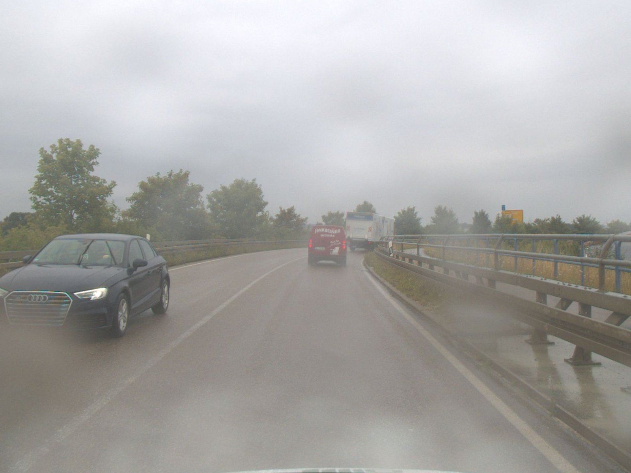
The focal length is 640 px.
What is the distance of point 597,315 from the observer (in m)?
7.05

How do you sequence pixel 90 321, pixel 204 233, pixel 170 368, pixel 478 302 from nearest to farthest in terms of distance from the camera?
pixel 170 368 < pixel 90 321 < pixel 478 302 < pixel 204 233

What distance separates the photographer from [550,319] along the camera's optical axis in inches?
297

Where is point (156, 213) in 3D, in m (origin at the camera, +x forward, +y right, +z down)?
(41.31, -10.29, -1.41)

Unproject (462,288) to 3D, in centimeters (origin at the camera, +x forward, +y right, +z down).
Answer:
(1213, 279, 95)

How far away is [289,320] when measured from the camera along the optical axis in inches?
463

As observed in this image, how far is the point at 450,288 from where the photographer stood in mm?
12985

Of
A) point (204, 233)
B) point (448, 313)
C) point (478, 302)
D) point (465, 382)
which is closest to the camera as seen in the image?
point (465, 382)

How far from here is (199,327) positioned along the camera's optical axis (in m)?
10.5

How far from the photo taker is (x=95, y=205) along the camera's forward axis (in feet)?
92.9

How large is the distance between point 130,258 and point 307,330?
3431mm

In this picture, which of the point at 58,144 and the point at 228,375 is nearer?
the point at 228,375

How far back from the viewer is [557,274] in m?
18.8

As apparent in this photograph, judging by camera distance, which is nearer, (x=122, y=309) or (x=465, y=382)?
(x=465, y=382)

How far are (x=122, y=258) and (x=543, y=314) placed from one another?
264 inches

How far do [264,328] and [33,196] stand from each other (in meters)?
21.3

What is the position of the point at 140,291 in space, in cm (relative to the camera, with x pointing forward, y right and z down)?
(936, -256, 77)

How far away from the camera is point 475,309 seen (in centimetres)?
1138

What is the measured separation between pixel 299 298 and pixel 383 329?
5.56m

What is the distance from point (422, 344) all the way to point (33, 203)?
2360 centimetres

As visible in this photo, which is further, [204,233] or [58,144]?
[204,233]

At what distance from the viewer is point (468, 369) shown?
7.57 m

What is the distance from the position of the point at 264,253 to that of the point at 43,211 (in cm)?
2211
